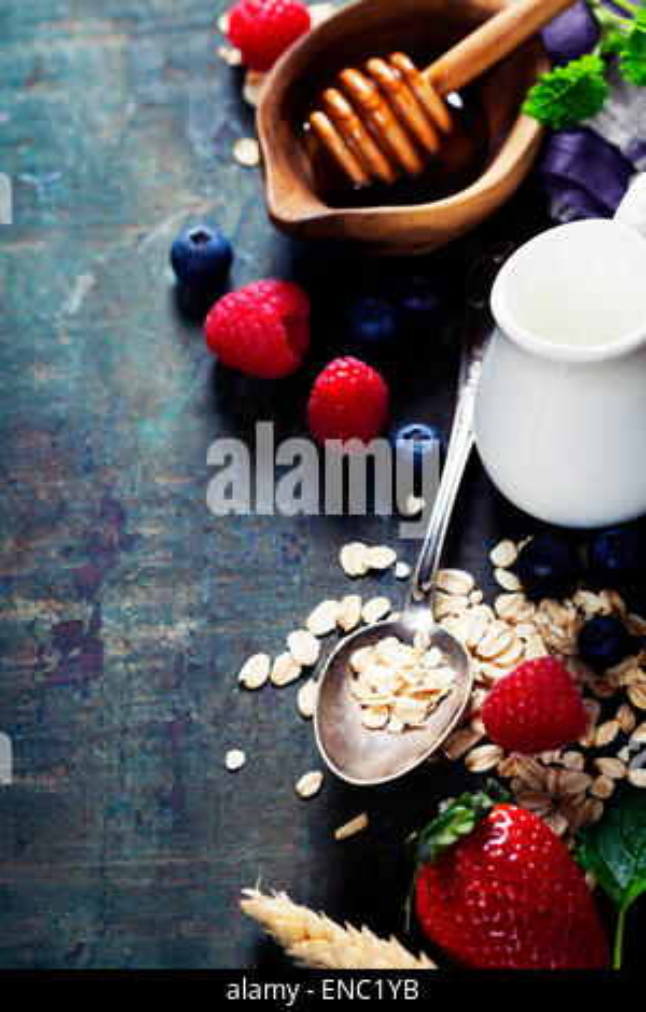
For a 48 mm opening, is the strawberry @ (x=504, y=890) narrow enough? Yes or no?
Yes.

How wide does the hand have to open to take the pile of oats @ (x=399, y=683)? In millimeters, please.
21 mm.

The raspberry @ (x=535, y=709): how wide? In millimeters, please.
19 mm.

From where this photo was taken, how far away is the spoon handle @ (x=461, y=418)? In millimeters, please.
452 mm.

